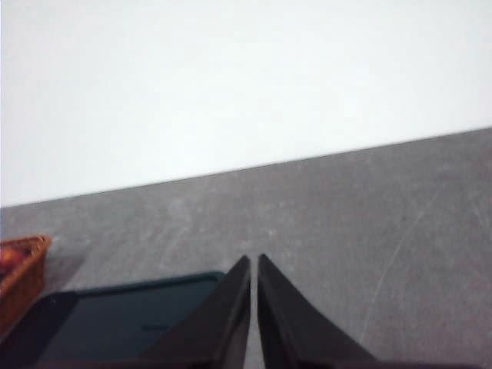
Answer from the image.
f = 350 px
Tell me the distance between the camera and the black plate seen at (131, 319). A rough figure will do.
405 millimeters.
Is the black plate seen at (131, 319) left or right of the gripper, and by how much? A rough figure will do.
141 millimeters left.
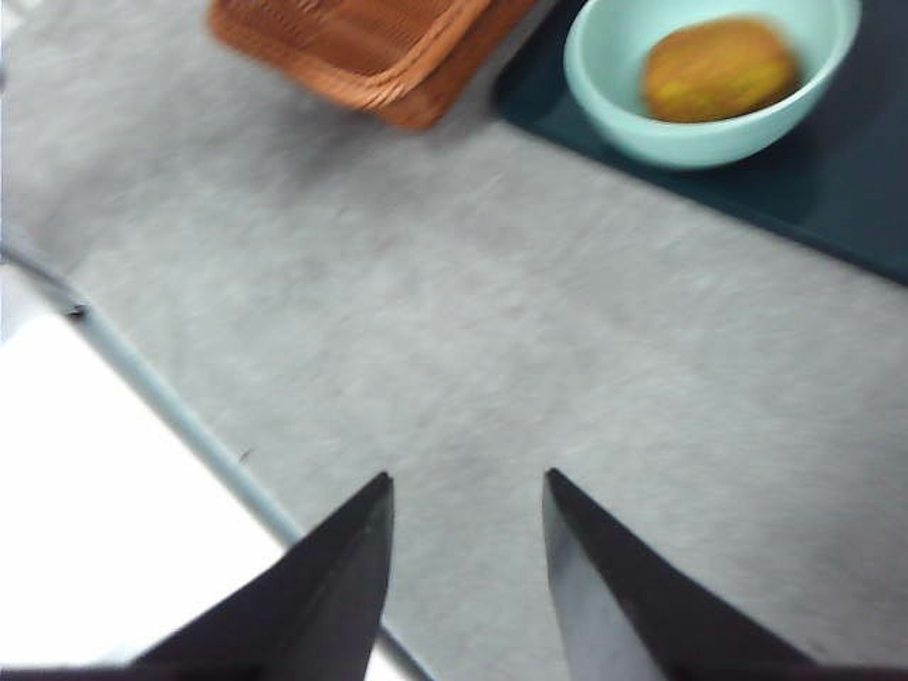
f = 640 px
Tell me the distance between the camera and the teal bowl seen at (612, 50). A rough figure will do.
330 millimeters.
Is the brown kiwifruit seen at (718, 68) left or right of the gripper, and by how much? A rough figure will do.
114 millimeters right.
